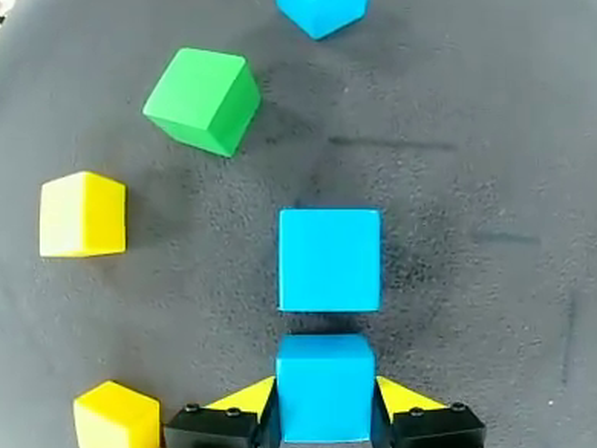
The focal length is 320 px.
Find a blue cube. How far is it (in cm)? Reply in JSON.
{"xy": [325, 387], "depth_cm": 9.1}
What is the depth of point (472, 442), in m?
0.064
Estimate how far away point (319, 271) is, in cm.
9.3
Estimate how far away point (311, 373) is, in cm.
9.0
